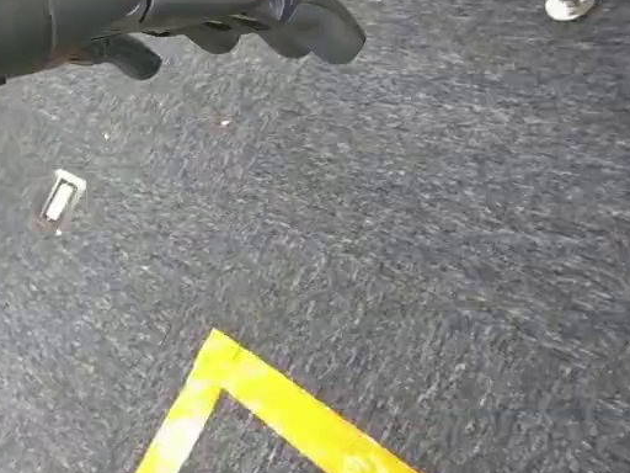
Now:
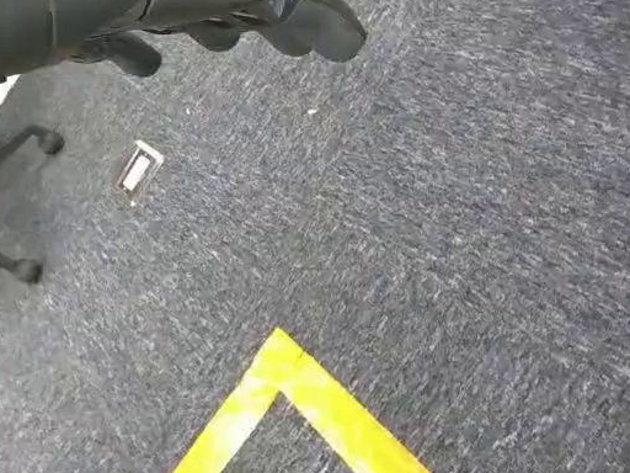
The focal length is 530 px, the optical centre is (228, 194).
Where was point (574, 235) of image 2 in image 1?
[463, 203]
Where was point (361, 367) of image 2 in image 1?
[295, 352]
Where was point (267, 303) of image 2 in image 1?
[202, 307]
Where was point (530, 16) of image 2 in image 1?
[406, 20]
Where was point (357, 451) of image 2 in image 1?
[301, 431]
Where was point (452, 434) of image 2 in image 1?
[382, 396]
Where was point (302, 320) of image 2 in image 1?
[236, 318]
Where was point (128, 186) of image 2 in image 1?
[52, 216]
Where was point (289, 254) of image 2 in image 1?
[218, 258]
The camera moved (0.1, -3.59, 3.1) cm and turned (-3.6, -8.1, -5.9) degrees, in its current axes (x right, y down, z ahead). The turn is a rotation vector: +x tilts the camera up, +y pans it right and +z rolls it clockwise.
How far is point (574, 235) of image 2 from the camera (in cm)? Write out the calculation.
Match in image 1: (463, 203)
Lens distortion: small
With the camera's turn undone = (463, 203) rotated by (3.6, 8.1, 5.9) degrees = (558, 199)
Disparity in y = 199 − 235 = -36 px
Pixels from centre = 199 − 194 = 5 px
Depth = (focal length × move down − pixels from centre × move ahead) / disparity = (530 × (-3.59) − 5 × 3.1) / (-36) = (-1902.7 − 15.5) / (-36) = -1918.2 / (-36) = 53.3 cm
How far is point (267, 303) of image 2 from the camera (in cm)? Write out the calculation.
Match in image 1: (202, 307)
Lens distortion: small
With the camera's turn undone = (202, 307) rotated by (3.6, 8.1, 5.9) degrees = (267, 273)
Disparity in y = 273 − 303 = -30 px
Pixels from centre = 273 − 194 = 79 px
Depth = (focal length × move down − pixels from centre × move ahead) / disparity = (530 × (-3.59) − 79 × 3.1) / (-30) = (-1902.7 − 244.9) / (-30) = -2147.6 / (-30) = 71.6 cm
